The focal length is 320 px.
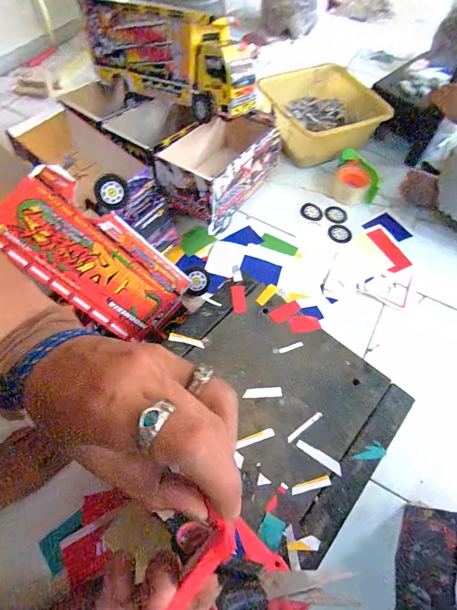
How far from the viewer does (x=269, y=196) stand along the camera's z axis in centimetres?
79.2

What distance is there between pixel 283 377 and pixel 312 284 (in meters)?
0.350

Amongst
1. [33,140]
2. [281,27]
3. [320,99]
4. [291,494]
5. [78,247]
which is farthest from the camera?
[281,27]

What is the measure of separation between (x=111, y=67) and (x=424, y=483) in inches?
38.39

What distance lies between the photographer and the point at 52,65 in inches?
42.35

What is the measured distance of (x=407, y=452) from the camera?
0.544 m

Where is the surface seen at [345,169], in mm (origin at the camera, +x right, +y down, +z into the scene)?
(292, -338, 799)

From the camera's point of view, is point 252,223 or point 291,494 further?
point 252,223

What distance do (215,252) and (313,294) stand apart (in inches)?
9.13

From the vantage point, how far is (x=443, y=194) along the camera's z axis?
71.8 cm

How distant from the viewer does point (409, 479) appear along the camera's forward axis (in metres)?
0.523

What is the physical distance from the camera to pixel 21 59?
1037mm

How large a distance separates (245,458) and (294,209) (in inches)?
24.10

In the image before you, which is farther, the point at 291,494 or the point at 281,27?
the point at 281,27

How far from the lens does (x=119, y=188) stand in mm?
459

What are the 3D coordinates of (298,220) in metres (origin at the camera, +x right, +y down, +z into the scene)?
(0.169, -0.202, 0.770)

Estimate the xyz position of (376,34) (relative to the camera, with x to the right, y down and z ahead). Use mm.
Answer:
(666, -1211, 1435)

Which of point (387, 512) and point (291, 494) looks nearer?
point (291, 494)

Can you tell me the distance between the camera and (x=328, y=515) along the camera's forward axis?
31.6cm

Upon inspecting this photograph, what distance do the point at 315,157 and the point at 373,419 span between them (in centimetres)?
73.4

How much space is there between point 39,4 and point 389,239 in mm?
1219

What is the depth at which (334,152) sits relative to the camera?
2.767 ft

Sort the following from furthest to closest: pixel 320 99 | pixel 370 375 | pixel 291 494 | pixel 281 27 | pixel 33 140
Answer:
pixel 281 27
pixel 320 99
pixel 33 140
pixel 370 375
pixel 291 494
